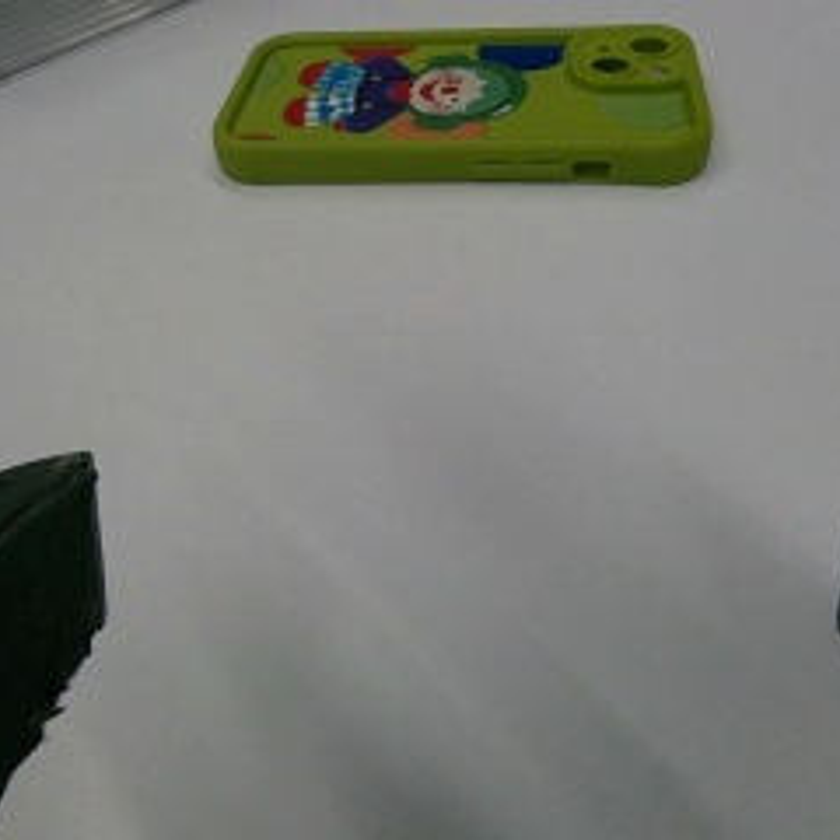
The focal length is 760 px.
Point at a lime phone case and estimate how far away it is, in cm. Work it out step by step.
Pixel: (439, 103)
Edge pixels: (225, 105), (705, 105)
Size in pixels = 705 - 225 = 480 px
Physical size ~ 14.9 cm
Distance from the camera = focal length * physical size / size in pixels = 760 * 14.9 / 480 = 23.6 cm
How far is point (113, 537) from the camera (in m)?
0.163
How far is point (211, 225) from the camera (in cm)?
23.1
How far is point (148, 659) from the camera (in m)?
0.145
